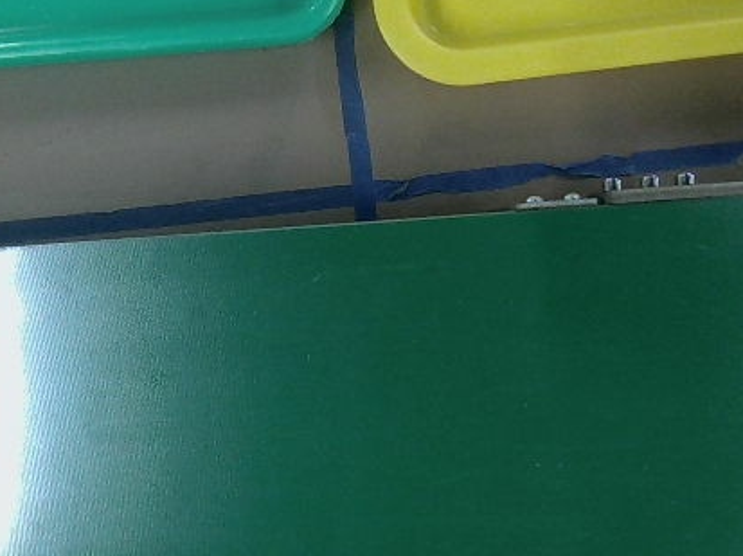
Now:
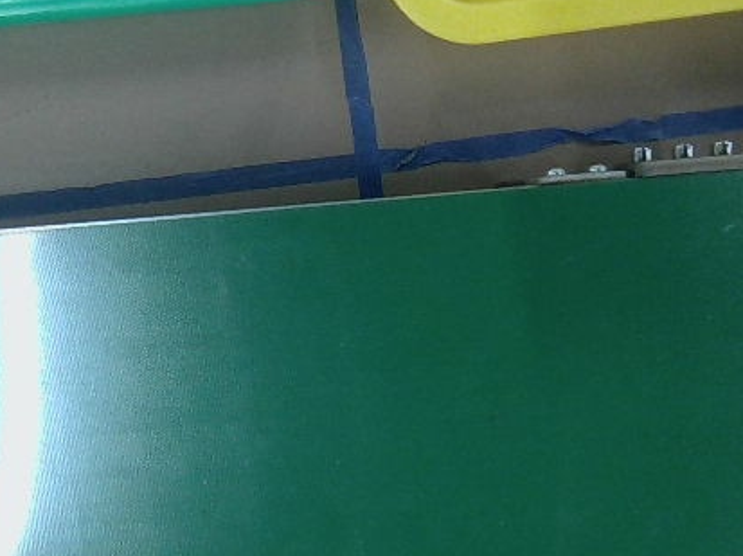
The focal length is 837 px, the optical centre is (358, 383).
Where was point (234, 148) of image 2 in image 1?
[241, 178]
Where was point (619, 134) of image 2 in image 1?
[595, 169]
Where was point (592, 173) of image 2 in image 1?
[566, 201]
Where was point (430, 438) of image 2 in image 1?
[420, 442]
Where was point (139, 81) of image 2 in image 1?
[155, 116]
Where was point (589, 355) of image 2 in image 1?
[565, 366]
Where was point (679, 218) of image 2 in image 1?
[646, 241]
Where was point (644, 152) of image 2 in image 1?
[615, 182]
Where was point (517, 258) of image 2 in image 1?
[499, 276]
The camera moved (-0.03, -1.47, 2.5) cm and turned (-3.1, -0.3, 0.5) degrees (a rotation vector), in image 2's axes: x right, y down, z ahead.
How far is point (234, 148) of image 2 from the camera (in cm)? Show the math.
Match in image 1: (241, 178)
Lens distortion: small
Corrected for the turn = (241, 178) rotated by (3.1, 0.3, -0.5) degrees = (242, 131)
Disparity in y = 131 - 148 = -17 px
Pixels from centre = 131 - 383 = -252 px
Depth = (focal length · move down - pixels from centre · move ahead) / disparity = (837 · (-1.47) - (-252) · 2.5) / (-17) = (-1230.39 - (-630)) / (-17) = -600.39 / (-17) = 35.3 cm
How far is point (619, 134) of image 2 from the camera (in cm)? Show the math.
Match in image 1: (595, 169)
Lens distortion: small
Corrected for the turn = (595, 169) rotated by (3.1, 0.3, -0.5) degrees = (601, 118)
Disparity in x = 601 - 619 = -18 px
Pixels from centre = 601 - 358 = 243 px
Depth = (focal length · move right - pixels from centre · move ahead) / disparity = (837 · (-0.03) - 243 · 2.5) / (-18) = (-25.11 - 607.5) / (-18) = -632.61 / (-18) = 35.1 cm
